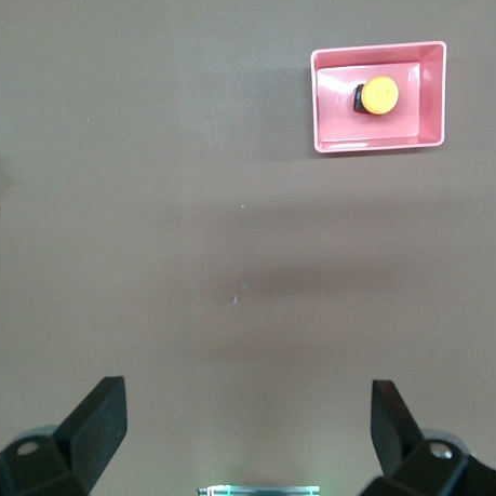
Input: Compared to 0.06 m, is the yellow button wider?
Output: No
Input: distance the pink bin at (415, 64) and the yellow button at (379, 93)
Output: 0.107 m
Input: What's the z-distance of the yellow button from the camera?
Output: 0.442 m
